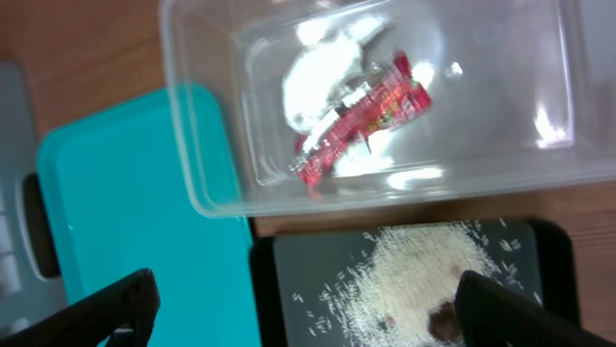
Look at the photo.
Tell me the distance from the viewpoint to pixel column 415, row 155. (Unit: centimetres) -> Around 29.6 cm.
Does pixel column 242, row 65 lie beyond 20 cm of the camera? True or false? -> true
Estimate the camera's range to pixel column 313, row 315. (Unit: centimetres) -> Around 33.9 cm.
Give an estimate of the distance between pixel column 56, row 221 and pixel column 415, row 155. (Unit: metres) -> It's about 0.487 m.
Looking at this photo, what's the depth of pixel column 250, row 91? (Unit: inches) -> Close to 13.5 in.
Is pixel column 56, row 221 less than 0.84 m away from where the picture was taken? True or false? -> true
